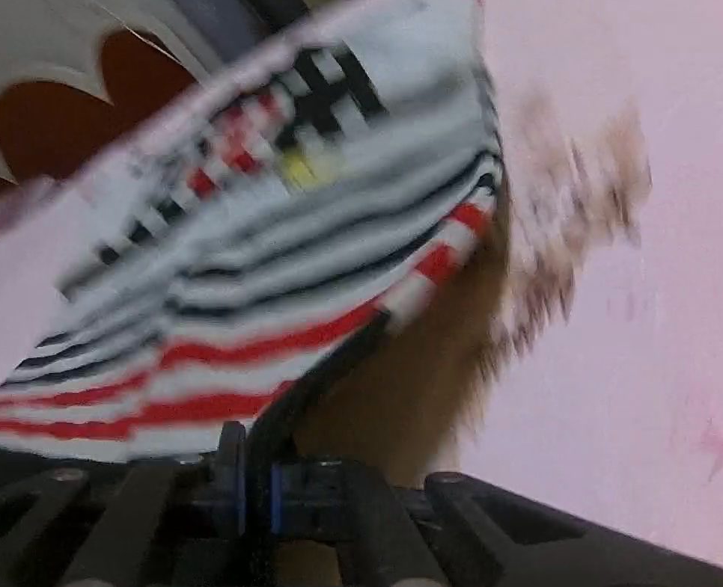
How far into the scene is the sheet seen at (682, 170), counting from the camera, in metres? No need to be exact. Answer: about 0.22 m
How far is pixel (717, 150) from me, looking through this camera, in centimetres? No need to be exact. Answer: about 22 cm
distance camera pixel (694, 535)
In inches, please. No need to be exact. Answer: about 5 in
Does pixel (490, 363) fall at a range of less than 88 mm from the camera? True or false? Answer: false
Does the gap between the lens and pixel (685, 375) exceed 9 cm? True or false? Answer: true
